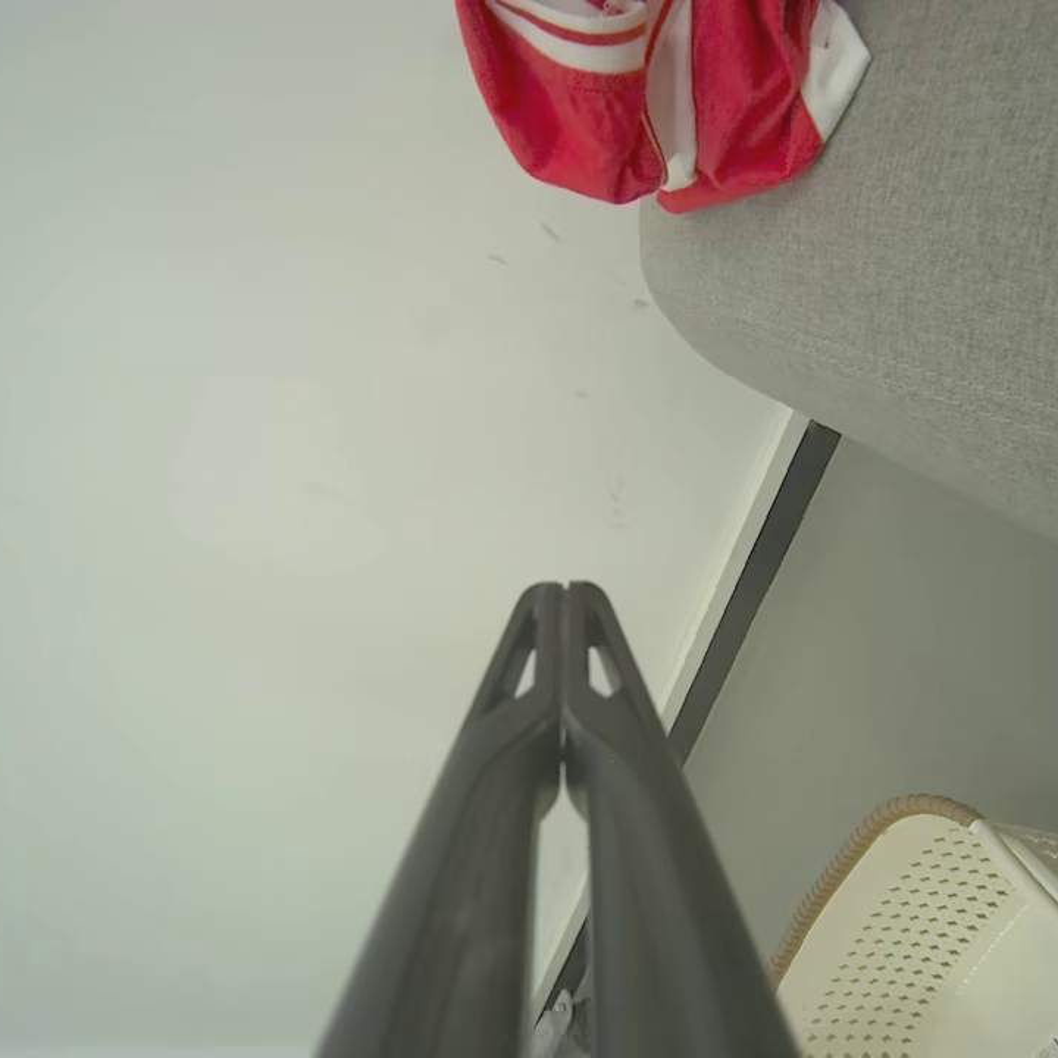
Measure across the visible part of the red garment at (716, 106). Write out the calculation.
True span ≈ 12.1 cm
Opposite edges: (488, 106), (845, 106)
Span in pixels = 845 − 488 = 357 px
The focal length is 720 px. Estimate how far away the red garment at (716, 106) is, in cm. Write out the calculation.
Depth = focal length × true span ÷ span in pixels = 720 × 12.1 ÷ 357 = 24.4 cm
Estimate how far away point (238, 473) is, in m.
0.614
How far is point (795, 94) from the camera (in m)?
0.236
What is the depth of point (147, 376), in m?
0.563
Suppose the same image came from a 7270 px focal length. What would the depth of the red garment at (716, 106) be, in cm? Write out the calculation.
Depth = focal length × true span ÷ span in pixels = 7270 × 12.1 ÷ 357 = 246.4 cm
